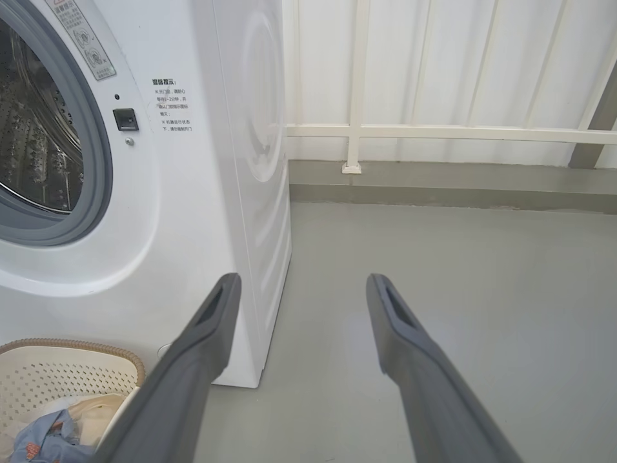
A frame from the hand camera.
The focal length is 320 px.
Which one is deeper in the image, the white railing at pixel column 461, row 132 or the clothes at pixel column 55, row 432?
The white railing is further.

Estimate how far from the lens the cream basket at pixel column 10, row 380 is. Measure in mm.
467 mm from the camera.

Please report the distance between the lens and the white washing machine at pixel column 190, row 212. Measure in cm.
I'd say 34.1 cm.

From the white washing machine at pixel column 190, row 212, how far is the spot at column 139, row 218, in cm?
8.0 cm or so.

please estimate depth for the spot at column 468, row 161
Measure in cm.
125.6 cm from the camera.

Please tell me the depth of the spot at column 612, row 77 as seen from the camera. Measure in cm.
It's roughly 98.3 cm from the lens.

